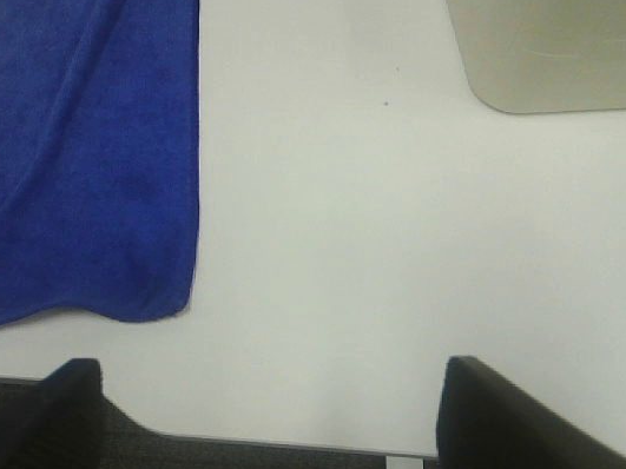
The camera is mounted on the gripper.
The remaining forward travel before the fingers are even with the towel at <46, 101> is 34 centimetres.
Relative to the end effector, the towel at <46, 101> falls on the left.
